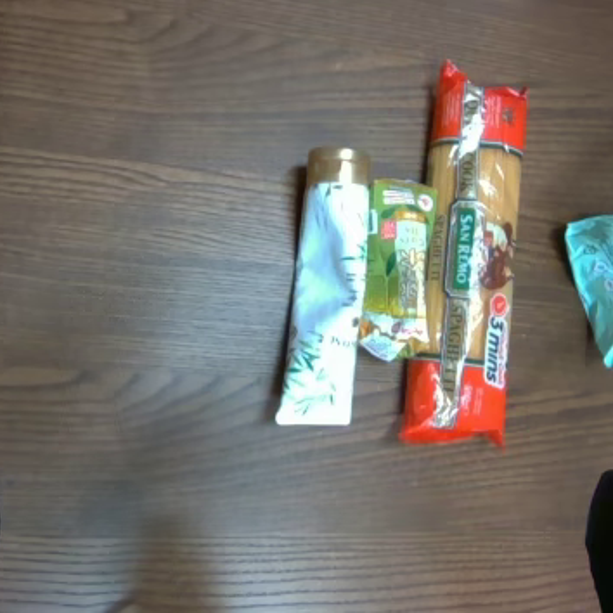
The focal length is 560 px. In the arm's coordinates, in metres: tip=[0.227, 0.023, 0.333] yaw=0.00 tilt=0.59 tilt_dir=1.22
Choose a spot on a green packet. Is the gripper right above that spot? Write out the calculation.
Green packet: pixel (393, 335)
Spot straight below the gripper: (178, 387)
Error right in the picture ≈ 0.157 m
Error up in the picture ≈ 0.041 m
Picture right, in the arm's axes = (cos(yaw), sin(yaw)) = (cos(0.00), sin(0.00)) = (1.000, 0.000)
Picture up, in the arm's axes = (-sin(yaw), cos(yaw)) = (0.000, 1.000)
Move = error right × picture right + error up × picture up = 0.157 × (1.000, 0.000) + 0.041 × (0.000, 1.000) = (0.157, 0.041) m
New position = tip + move = (0.227, 0.023) + (0.157, 0.041) = (0.384, 0.064) m
Distance to move = √(0.157² + 0.041²) = 0.162 m
Lined up (within 0.02 m)? 0.162 ≥ 0.02, so no
